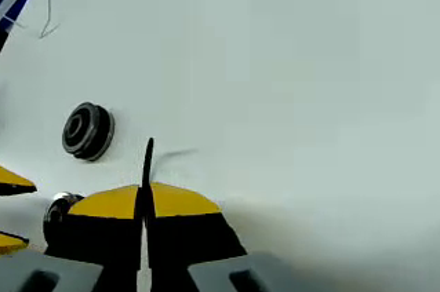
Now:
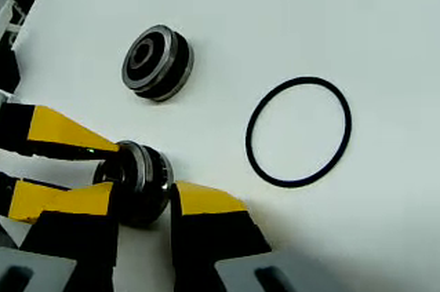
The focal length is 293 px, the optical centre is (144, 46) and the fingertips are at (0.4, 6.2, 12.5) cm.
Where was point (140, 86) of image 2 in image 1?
[74, 150]
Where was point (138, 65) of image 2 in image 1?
[72, 135]
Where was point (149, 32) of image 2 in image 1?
[80, 108]
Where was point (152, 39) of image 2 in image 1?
[81, 114]
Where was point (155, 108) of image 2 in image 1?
[88, 165]
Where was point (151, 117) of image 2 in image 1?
[86, 171]
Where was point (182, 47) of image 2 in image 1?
[104, 119]
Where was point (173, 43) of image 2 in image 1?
[96, 117]
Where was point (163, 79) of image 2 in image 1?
[90, 145]
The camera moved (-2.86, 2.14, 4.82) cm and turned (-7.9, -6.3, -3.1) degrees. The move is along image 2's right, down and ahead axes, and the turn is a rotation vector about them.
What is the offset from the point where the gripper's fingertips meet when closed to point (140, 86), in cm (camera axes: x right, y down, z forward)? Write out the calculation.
In image 1: (74, 150)
Lens distortion: too large to triangulate
Estimated depth ≈ 15.7 cm
Right of the camera = (x - centre x) × depth / focal length = (140 - 144) × 15.7 / 293 = -0.2 cm
Down from the camera = (y - centre y) × depth / focal length = (86 - 46) × 15.7 / 293 = 2.1 cm
From the fingertips = (right, down, depth) - fingertips = (-0.2, 2.1, 15.7) - (0.4, 6.2, 12.5) = (-0.6, -4.1, 3.2) cm
Is that point where the fingertips would close? no
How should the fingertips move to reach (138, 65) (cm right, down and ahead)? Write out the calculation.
In image 1: (72, 135)
Lens distortion: too large to triangulate
Estimated depth ≈ 16.1 cm
Right of the camera = (x - centre x) × depth / focal length = (138 - 144) × 16.1 / 293 = -0.3 cm
Down from the camera = (y - centre y) × depth / focal length = (65 - 46) × 16.1 / 293 = 1.0 cm
From the fingertips = (right, down, depth) - fingertips = (-0.3, 1.0, 16.1) - (0.4, 6.2, 12.5) = (-0.7, -5.2, 3.6) cm
Is that point where the fingertips would close? no
